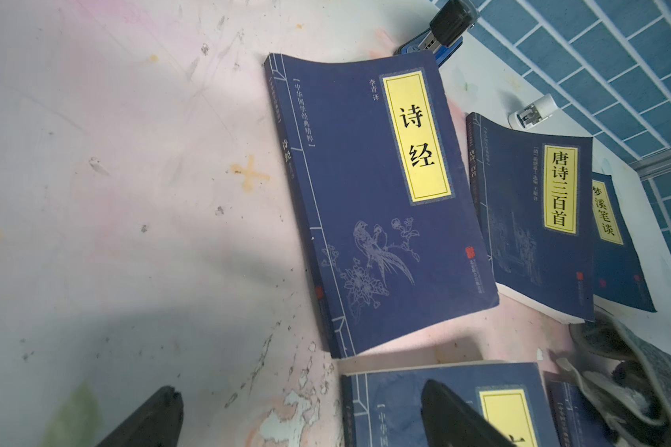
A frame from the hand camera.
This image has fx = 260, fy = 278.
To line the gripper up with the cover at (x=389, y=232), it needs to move 6 centimeters right.
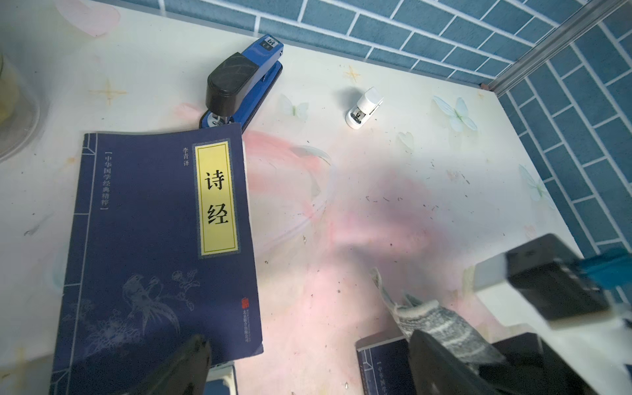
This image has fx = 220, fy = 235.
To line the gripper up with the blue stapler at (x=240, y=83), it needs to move 6 centimeters left.
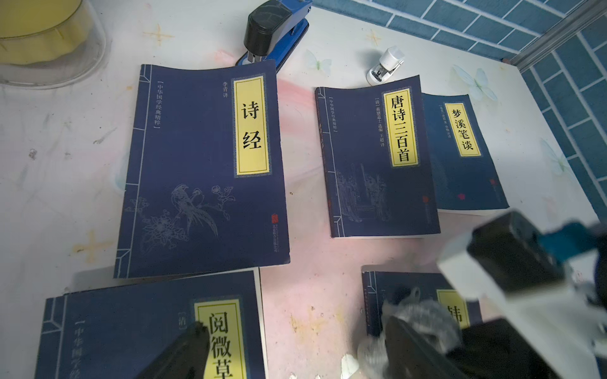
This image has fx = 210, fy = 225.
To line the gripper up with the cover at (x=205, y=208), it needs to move 8 centimeters left.
